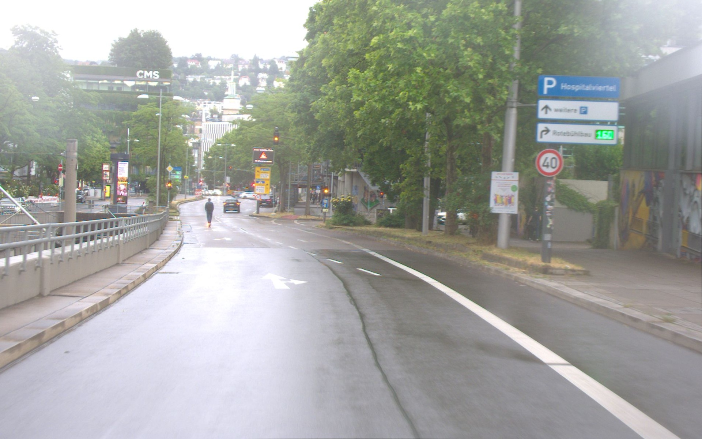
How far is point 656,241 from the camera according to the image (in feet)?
138

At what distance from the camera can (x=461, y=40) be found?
33.0 metres

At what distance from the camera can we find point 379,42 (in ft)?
127

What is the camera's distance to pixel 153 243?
35.6 metres

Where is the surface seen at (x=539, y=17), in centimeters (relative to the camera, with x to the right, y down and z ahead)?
(613, -631, 4020)

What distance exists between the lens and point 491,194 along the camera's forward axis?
3776cm

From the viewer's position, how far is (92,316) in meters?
15.6

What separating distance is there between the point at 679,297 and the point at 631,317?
366 centimetres

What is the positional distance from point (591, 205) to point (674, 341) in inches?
2097

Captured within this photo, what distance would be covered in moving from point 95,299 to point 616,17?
2098 cm

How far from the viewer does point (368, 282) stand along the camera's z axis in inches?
953

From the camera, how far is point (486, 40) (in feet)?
109

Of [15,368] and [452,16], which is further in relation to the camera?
[452,16]

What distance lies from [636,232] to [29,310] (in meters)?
34.4

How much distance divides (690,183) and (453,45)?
9.05 metres

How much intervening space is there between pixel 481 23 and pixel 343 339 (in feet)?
67.9

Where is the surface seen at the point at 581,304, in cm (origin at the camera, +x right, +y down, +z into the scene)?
(376, 143, 2024)

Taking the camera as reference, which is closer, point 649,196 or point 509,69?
point 509,69

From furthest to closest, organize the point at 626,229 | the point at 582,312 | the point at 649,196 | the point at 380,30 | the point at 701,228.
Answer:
1. the point at 626,229
2. the point at 649,196
3. the point at 380,30
4. the point at 701,228
5. the point at 582,312

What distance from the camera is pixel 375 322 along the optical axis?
1593cm

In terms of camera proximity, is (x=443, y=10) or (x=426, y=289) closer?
(x=426, y=289)

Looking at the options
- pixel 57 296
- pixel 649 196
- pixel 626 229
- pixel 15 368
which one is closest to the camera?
pixel 15 368

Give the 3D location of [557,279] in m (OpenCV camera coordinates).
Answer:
(4.06, 1.24, 24.34)
